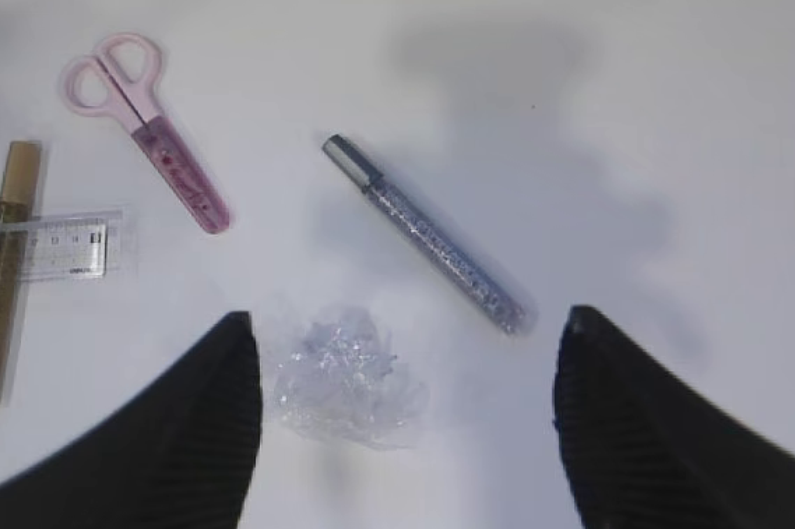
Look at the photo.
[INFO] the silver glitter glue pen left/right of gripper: right
